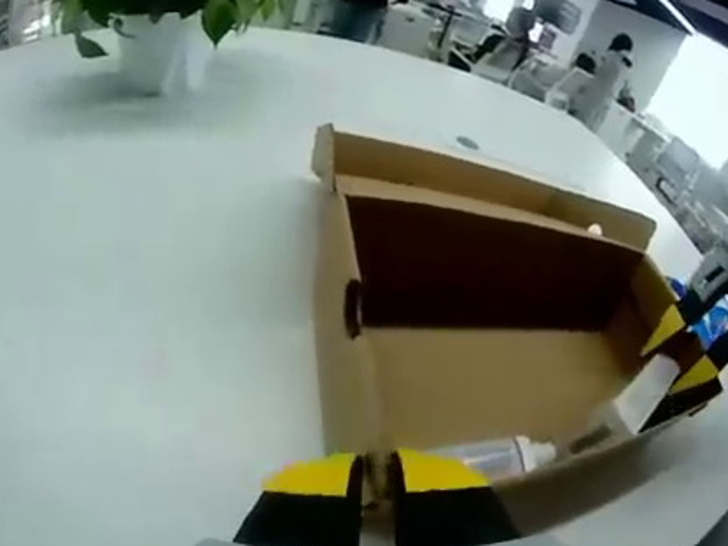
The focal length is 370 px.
* **relative depth the spot at (373, 34) wrt the white table at (67, 293):** 2294 mm.
* **the box at (487, 380) z-depth:** 238 mm.
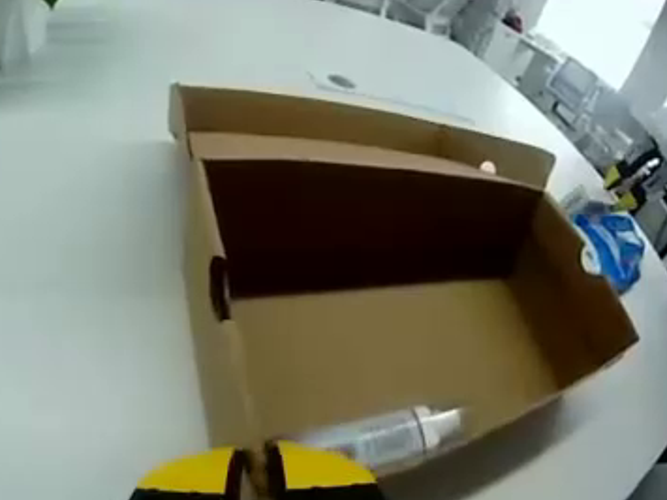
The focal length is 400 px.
* **relative depth the spot at (76, 173) wrt the spot at (171, 420):** 84 mm.
* **the spot at (487, 59) z-depth:** 3769 mm.
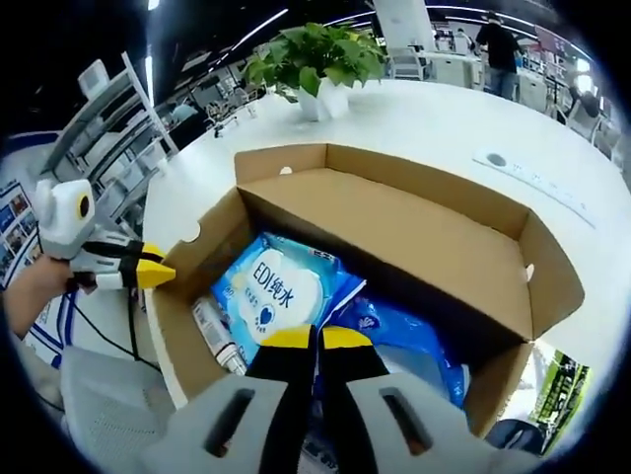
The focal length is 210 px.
* **relative depth the open brown shoe box at (414, 227) wrt the spot at (389, 298):** 23 mm.
* **the small bottle at (215, 341) z-depth:** 170 mm.
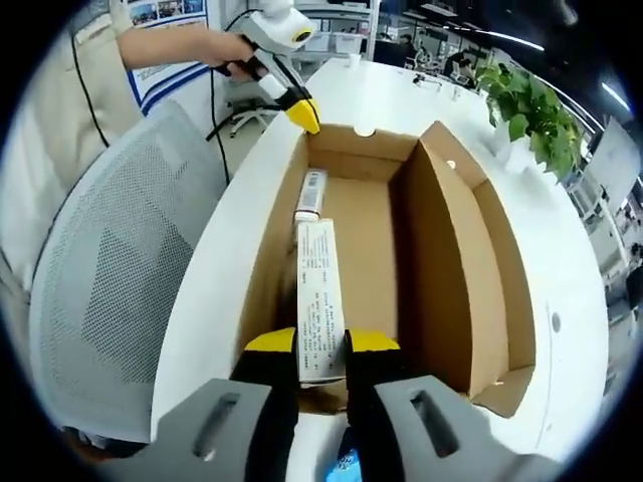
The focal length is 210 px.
* **relative depth the spot at (141, 247) wrt the long white printed carton at (319, 299):** 76 mm.
* **the label at (310, 193) z-depth:** 254 mm.
